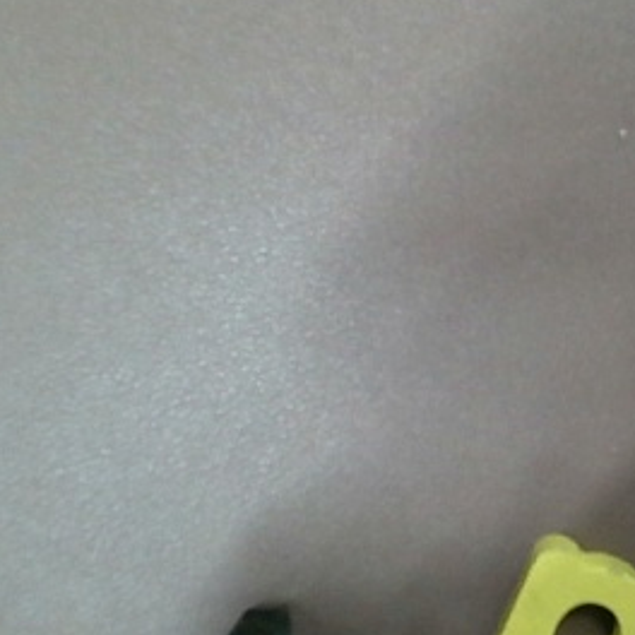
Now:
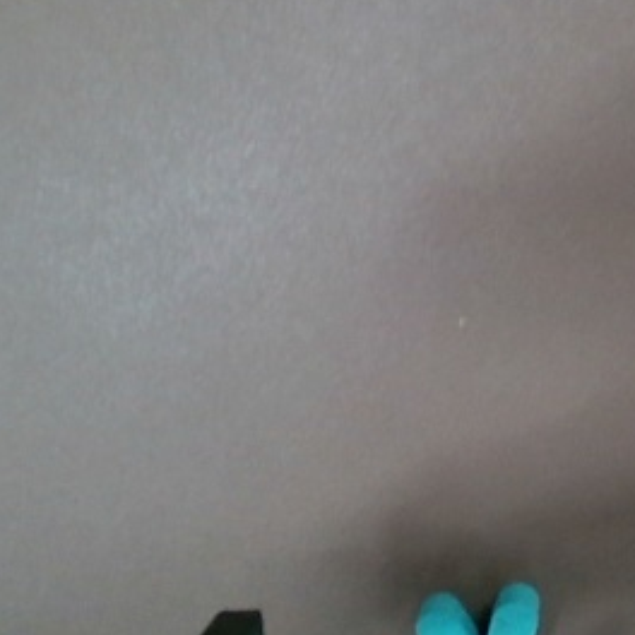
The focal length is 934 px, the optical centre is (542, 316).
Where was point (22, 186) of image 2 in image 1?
[84, 143]
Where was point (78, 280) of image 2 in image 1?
[174, 231]
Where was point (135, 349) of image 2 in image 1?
[261, 292]
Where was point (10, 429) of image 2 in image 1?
[139, 436]
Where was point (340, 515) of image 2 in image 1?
[551, 412]
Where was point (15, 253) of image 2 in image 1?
[95, 224]
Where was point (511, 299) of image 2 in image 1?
out of view
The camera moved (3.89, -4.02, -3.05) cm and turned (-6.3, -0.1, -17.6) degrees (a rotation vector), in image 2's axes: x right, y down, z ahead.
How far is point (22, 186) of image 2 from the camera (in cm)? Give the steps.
Same point in image 1: (84, 143)
Lens distortion: small
With the camera's turn undone = (84, 143) rotated by (6.3, 0.1, 17.6) degrees = (162, -101)
Parallax in y = -101 − 186 = -287 px
Pixels from centre = -101 − 316 = -417 px
Depth = (focal length × move down − pixels from centre × move ahead) / parallax = (934 × (-4.02) − (-417) × (-3.05)) / (-287) = (-3754.68 − 1271.85) / (-287) = -5026.53 / (-287) = 17.5 cm
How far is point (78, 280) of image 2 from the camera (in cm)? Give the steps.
Same point in image 1: (174, 231)
Lens distortion: small
With the camera's turn undone = (174, 231) rotated by (6.3, 0.1, 17.6) degrees = (227, 17)
Parallax in y = 17 − 280 = -263 px
Pixels from centre = 17 − 316 = -299 px
Depth = (focal length × move down − pixels from centre × move ahead) / parallax = (934 × (-4.02) − (-299) × (-3.05)) / (-263) = (-3754.68 − 911.95) / (-263) = -4666.63 / (-263) = 17.7 cm
